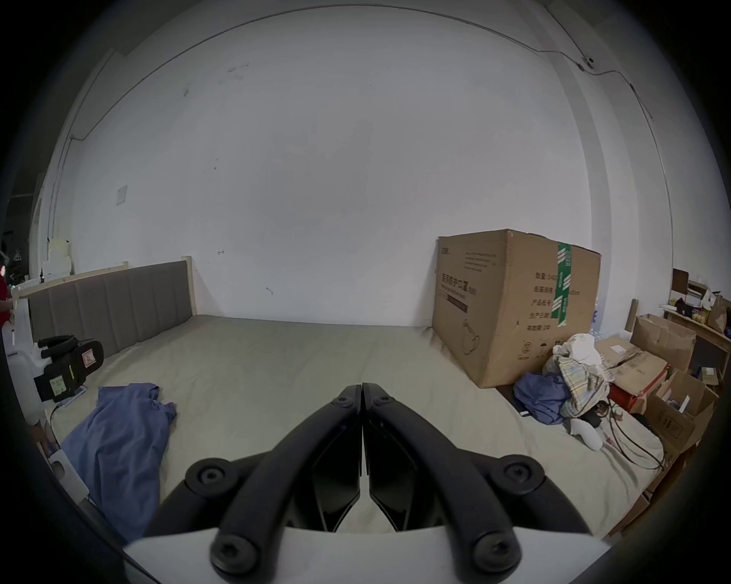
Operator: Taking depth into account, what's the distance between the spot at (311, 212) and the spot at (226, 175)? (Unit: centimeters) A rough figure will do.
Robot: 63 centimetres
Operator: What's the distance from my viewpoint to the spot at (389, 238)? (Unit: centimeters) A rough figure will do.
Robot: 110 centimetres
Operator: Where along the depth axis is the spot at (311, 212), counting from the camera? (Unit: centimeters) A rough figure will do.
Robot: 107 centimetres
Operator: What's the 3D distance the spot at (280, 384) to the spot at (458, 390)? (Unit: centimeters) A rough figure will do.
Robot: 55 centimetres
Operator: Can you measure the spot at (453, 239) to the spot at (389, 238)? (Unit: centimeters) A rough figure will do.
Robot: 34 centimetres
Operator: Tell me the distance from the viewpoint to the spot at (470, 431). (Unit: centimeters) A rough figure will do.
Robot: 41 centimetres
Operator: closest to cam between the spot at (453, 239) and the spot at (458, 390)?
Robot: the spot at (458, 390)
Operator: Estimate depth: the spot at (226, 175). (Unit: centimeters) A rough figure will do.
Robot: 101 centimetres
